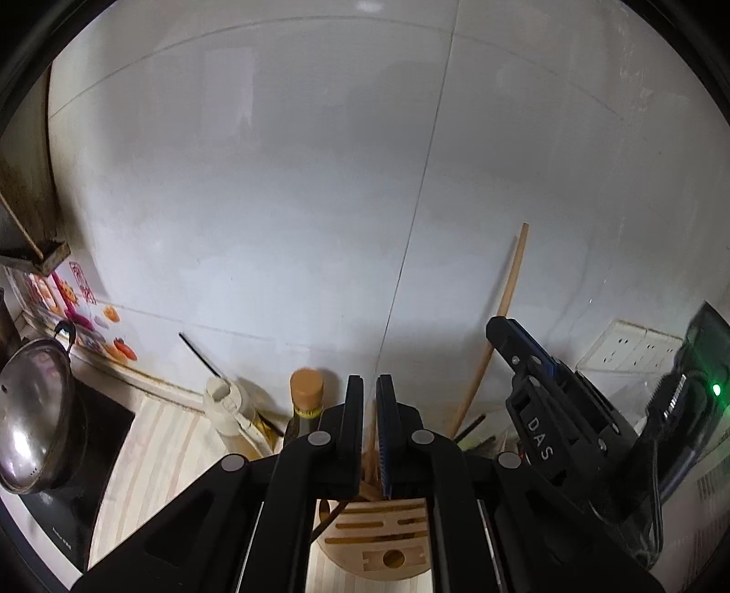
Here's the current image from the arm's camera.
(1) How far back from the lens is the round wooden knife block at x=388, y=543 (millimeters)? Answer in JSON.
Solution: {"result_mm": 175}
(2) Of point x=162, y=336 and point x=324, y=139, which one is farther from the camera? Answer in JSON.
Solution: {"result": "point x=162, y=336"}
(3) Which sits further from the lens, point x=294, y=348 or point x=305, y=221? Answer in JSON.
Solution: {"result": "point x=294, y=348"}
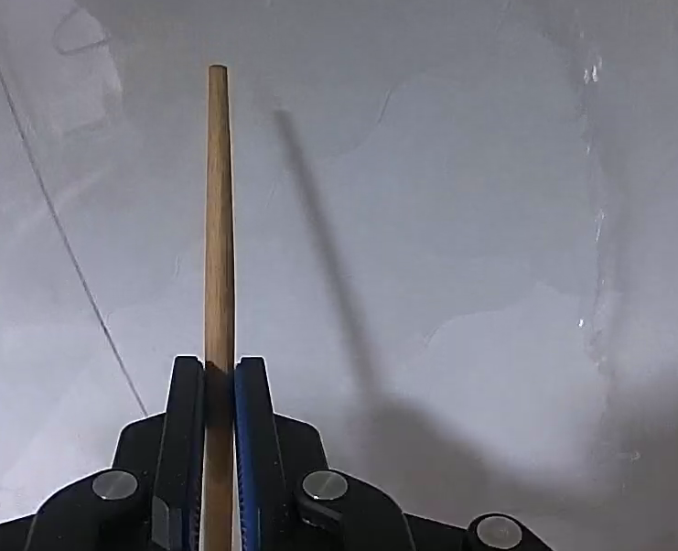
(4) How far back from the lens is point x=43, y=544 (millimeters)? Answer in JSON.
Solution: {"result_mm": 56}
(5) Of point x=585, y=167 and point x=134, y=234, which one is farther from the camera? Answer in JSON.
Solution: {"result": "point x=134, y=234"}
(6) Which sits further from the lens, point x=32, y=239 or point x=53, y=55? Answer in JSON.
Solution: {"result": "point x=32, y=239"}
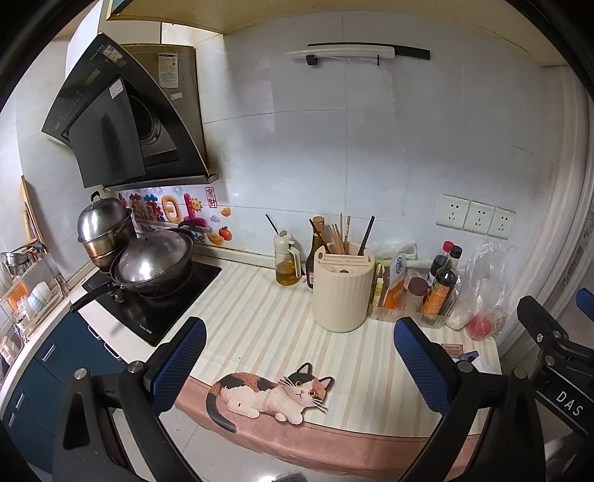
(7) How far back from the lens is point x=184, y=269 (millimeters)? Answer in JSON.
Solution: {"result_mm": 644}
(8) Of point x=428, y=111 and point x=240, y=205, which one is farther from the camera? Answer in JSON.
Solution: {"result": "point x=240, y=205"}
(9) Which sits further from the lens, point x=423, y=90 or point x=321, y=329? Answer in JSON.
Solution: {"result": "point x=321, y=329"}
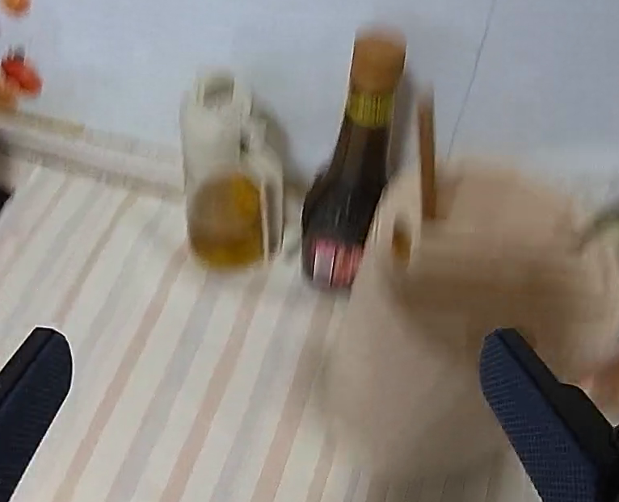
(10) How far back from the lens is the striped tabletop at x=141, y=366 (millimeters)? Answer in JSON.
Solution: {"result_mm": 382}
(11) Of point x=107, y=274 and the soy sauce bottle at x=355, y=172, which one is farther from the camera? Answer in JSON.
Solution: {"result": "point x=107, y=274"}
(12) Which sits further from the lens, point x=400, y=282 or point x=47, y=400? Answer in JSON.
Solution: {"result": "point x=400, y=282"}
